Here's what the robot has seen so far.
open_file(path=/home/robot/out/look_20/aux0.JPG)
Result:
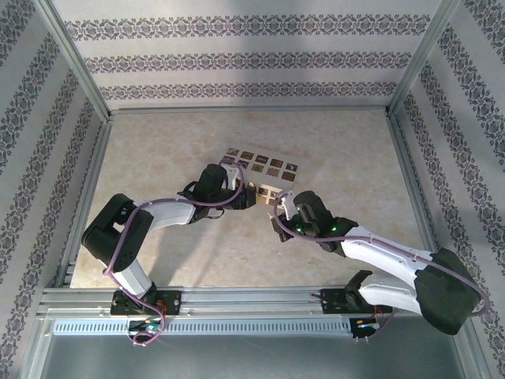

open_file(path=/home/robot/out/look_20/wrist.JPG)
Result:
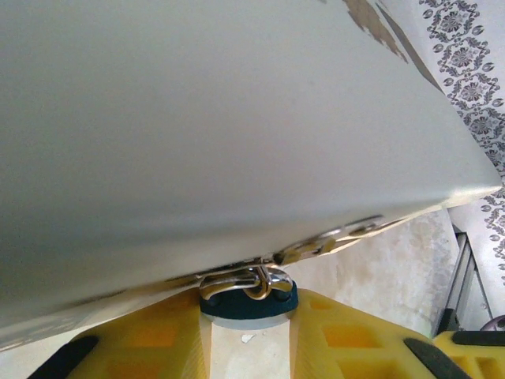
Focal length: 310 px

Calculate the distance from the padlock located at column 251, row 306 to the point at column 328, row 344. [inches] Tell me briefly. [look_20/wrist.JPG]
Around 0.9 inches, point to point.
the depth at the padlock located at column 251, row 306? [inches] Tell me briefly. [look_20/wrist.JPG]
About 3.1 inches.
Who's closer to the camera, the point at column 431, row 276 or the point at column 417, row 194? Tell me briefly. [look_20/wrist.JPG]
Looks like the point at column 417, row 194.
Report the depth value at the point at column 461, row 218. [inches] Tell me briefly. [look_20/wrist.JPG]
23.1 inches.
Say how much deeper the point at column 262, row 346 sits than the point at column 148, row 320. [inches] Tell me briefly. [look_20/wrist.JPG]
4.8 inches, approximately.
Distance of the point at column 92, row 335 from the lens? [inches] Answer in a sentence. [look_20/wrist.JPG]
The depth is 2.5 inches.
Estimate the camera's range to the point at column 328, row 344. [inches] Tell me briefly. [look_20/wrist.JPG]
Estimated at 2.5 inches.
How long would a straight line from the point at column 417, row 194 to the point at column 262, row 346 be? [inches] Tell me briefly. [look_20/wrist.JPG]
Straight line: 5.9 inches.
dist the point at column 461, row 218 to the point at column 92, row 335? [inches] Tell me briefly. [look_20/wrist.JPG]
Around 27.0 inches.
